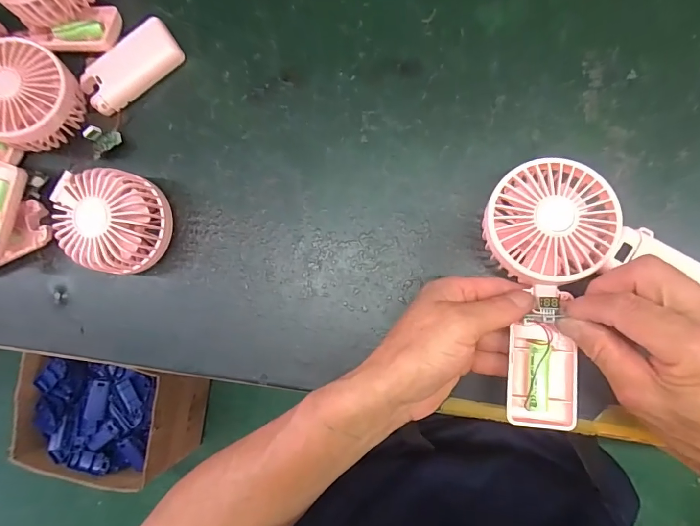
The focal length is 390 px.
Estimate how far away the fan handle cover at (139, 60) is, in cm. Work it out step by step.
Opposite edges: (89, 102), (173, 36)
Actual size: about 9.5 cm
Size in pixels = sqrt((173 - 89)^2 + (102 - 36)^2) = 107 px
Distance = focal length * actual size / size in pixels = 390 * 9.5 / 107 = 34.6 cm
